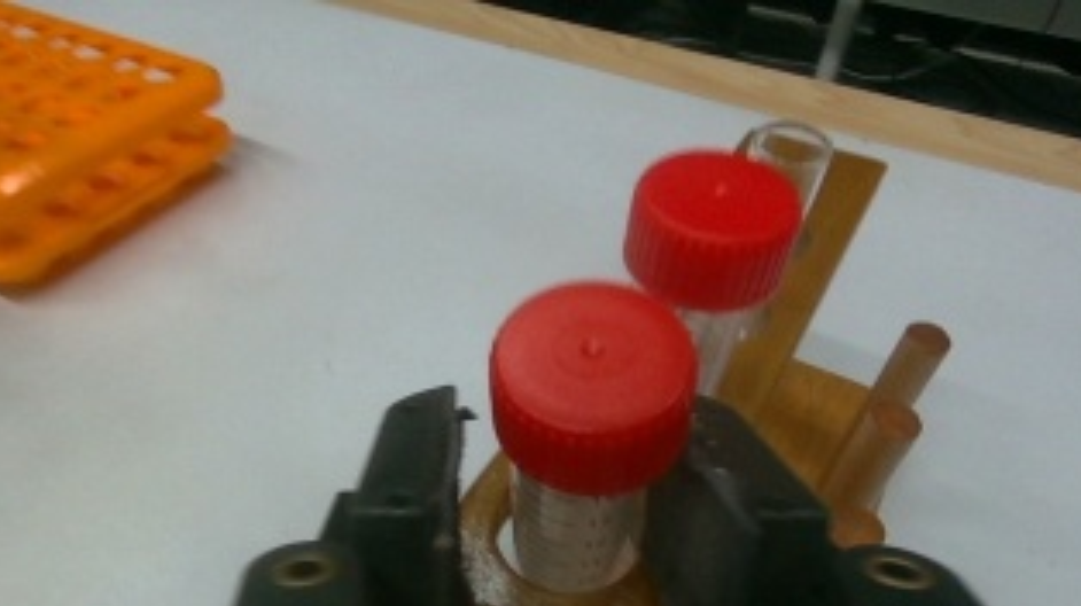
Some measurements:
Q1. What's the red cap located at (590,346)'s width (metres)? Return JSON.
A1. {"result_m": 0.016}

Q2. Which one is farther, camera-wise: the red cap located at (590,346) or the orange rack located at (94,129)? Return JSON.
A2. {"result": "orange rack"}

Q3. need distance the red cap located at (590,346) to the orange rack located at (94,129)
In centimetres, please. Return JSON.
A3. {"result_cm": 28.7}

